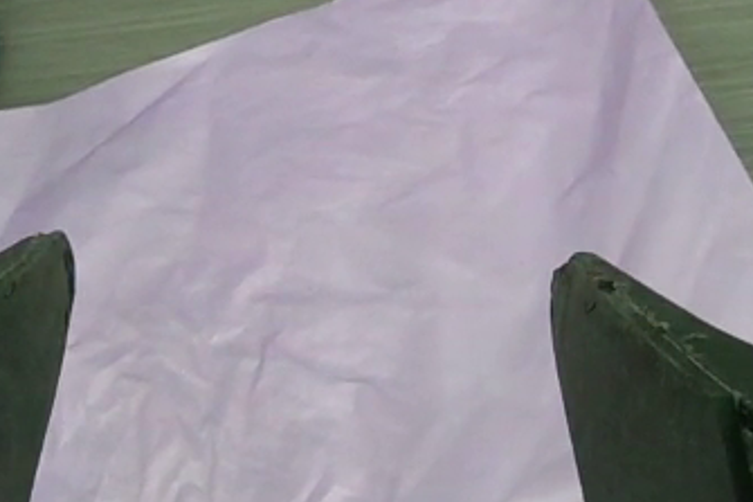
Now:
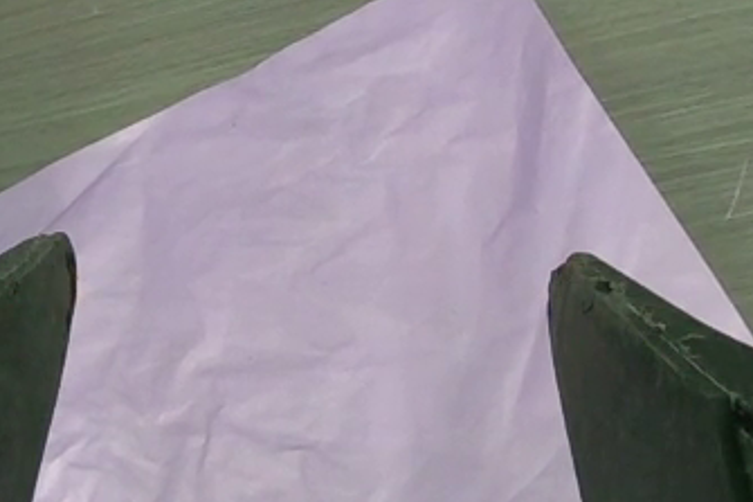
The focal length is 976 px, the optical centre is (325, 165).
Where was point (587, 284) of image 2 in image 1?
on the gripper
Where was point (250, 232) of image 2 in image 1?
[318, 165]
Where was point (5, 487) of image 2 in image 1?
on the gripper
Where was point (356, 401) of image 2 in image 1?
[415, 341]
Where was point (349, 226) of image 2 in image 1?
[419, 168]
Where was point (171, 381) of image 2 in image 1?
[228, 303]
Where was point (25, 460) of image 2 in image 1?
on the gripper
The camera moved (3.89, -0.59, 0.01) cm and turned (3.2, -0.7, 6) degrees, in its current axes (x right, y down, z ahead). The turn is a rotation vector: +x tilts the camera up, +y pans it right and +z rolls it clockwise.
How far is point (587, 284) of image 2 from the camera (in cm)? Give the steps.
Same point in image 1: it moves with the camera, so can't triangulate
Depth by eye ≈ 13.1 cm
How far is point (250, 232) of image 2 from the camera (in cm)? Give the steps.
Same point in image 1: (318, 165)
Lens distortion: small
Without the rotation = (318, 165) rotated by (-3.2, 0.7, -6) degrees = (333, 220)
Disparity in x = 333 − 250 = 83 px
Pixels from centre = 333 − 325 = 8 px
Depth = (focal length × move right − pixels from centre × move ahead) ÷ disparity = (976 × 3.89 − 8 × 0.01) ÷ 83 = (3796.64 − 0.08) ÷ 83 = 3796.56 ÷ 83 = 45.7 cm
